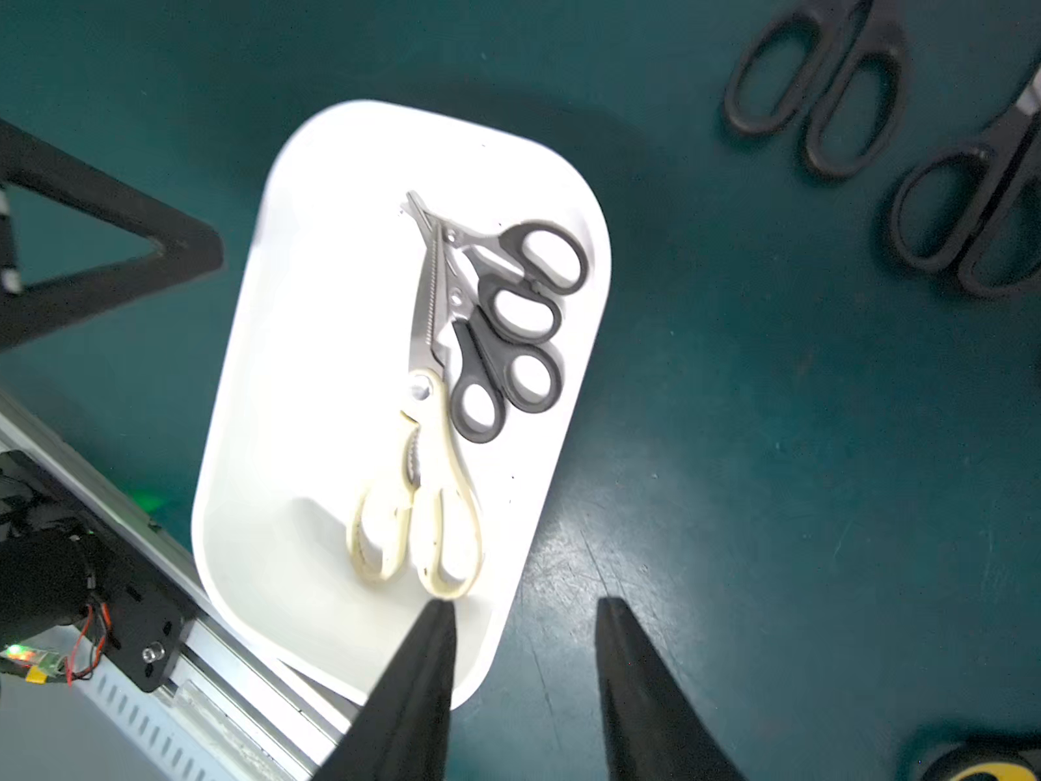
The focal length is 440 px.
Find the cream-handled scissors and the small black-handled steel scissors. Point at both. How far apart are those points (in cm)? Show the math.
Cream-handled scissors: at (406, 497), depth ≈ 25.4 cm
Small black-handled steel scissors: at (879, 47), depth ≈ 19.9 cm
Offset in the image plane ≈ 30.5 cm
Depth offset = 25.4 - 19.9 = 5.5 cm
Total distance = √(offset in the image plane² + depth offset²) = √(30.5² + 5.5²) = 31.0 cm
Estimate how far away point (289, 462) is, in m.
0.27
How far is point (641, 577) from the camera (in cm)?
23.7
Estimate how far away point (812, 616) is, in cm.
21.9
